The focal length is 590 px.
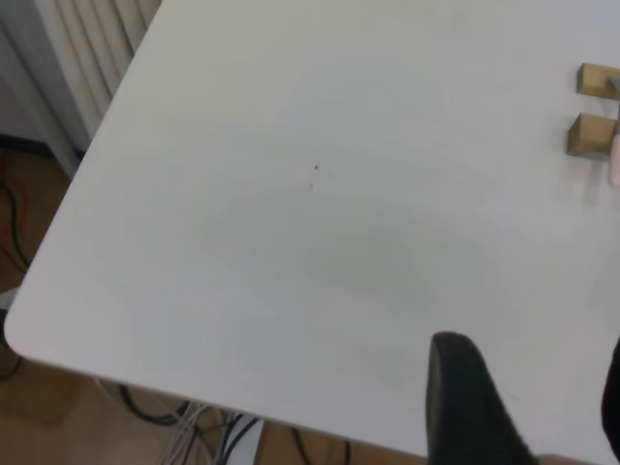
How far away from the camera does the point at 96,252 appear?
1.711 feet

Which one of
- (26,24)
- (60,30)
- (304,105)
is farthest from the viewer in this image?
(26,24)

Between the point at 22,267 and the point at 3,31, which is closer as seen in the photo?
the point at 3,31

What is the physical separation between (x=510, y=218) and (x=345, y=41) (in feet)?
0.846

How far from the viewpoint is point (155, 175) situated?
1.826 feet

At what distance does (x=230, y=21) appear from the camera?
64.5 centimetres

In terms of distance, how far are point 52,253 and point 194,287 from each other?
0.426 feet

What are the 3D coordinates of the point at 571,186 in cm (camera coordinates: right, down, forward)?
(23.3, -4.8, 54.8)

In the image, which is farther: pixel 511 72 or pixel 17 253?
pixel 17 253

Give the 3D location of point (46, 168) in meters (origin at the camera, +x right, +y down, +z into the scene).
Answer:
(-0.747, -0.198, 1.660)

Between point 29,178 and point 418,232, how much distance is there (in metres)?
1.429

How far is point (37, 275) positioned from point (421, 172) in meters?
0.353

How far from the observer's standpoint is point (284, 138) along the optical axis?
1.887 feet

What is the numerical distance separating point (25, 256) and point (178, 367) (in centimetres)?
124.2

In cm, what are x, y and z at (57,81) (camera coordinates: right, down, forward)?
(-52.6, -32.1, 121.8)

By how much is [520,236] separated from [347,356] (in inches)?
7.44

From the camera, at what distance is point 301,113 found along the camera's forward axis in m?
0.589

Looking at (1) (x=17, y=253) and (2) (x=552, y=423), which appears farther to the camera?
(1) (x=17, y=253)

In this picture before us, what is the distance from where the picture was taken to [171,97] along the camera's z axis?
59.9cm

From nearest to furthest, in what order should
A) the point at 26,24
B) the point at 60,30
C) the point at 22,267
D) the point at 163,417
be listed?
the point at 60,30
the point at 26,24
the point at 163,417
the point at 22,267

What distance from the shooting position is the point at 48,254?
0.521m

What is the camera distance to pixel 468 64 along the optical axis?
2.019 feet

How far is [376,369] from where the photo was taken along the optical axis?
473mm
